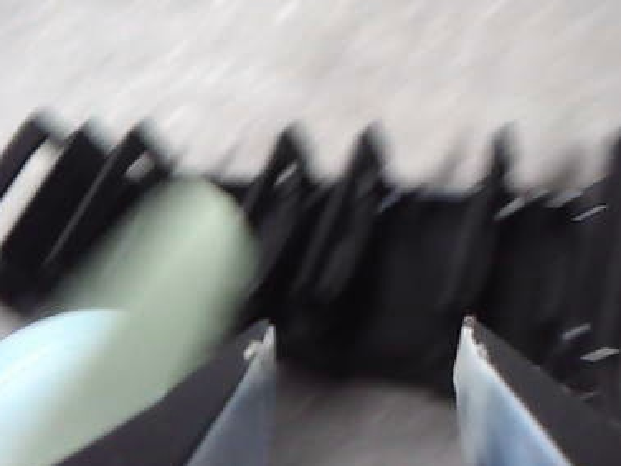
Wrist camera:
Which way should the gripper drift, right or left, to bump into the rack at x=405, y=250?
right
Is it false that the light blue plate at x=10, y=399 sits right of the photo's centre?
yes
